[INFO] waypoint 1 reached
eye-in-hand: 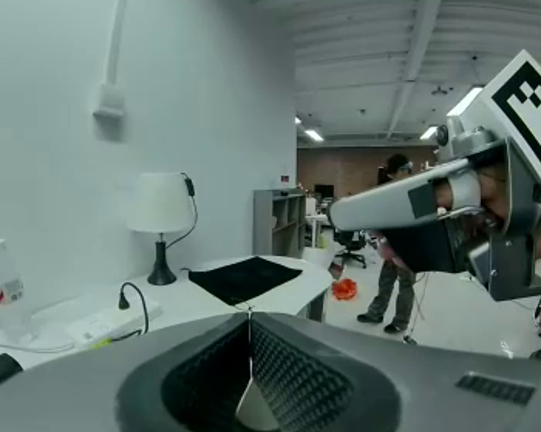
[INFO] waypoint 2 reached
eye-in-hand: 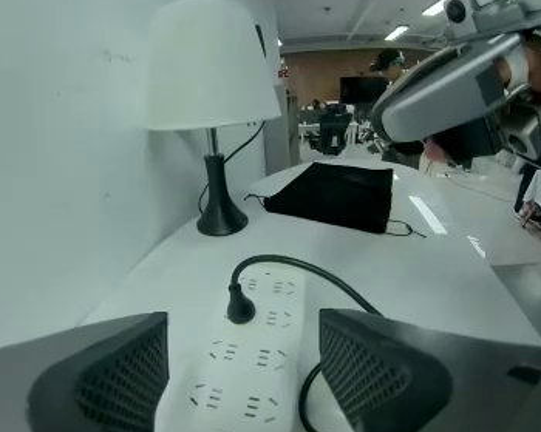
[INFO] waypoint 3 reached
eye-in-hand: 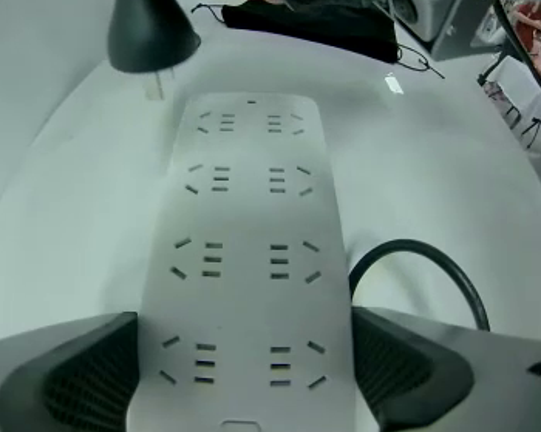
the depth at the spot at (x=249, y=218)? 0.11 metres
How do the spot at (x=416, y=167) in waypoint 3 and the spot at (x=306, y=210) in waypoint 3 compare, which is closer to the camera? the spot at (x=306, y=210) in waypoint 3
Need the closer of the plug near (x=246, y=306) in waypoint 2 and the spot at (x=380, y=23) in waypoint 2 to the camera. the plug near (x=246, y=306) in waypoint 2
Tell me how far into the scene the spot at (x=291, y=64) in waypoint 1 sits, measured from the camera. 2.04 metres
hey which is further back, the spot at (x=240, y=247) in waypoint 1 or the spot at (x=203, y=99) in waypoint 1 the spot at (x=240, y=247) in waypoint 1
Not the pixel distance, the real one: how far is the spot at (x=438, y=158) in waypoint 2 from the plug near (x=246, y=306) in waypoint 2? 0.21 metres
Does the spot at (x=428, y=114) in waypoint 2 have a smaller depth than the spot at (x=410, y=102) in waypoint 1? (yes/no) yes
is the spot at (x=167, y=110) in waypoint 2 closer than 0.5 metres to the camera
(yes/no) yes
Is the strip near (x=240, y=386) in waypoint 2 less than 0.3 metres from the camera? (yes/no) yes
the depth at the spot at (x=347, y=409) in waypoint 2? 0.07 metres
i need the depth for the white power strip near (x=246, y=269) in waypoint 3 0.10 metres
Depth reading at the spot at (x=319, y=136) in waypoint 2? 3.29 metres
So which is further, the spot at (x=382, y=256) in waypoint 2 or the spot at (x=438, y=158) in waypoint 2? the spot at (x=382, y=256) in waypoint 2
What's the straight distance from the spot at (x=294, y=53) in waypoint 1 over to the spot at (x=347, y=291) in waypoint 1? 2.75 metres
